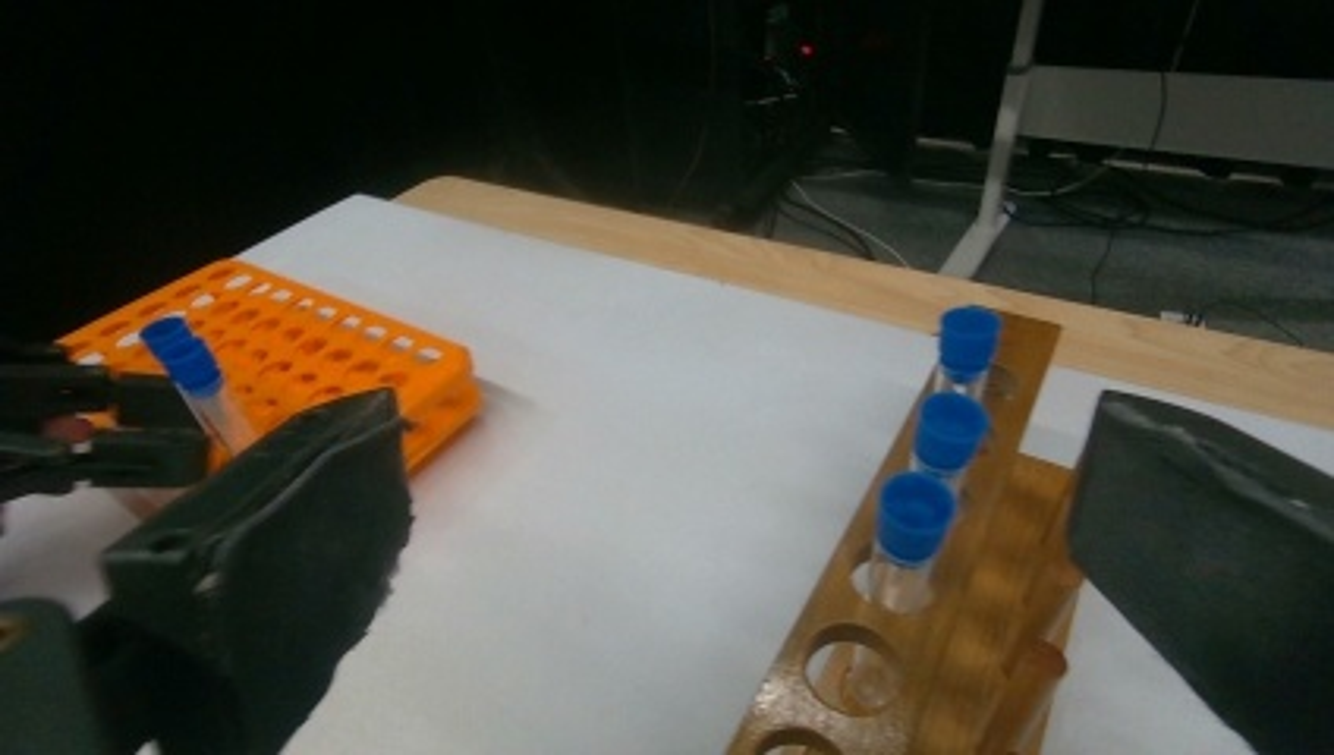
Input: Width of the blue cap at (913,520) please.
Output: 1.6 centimetres.
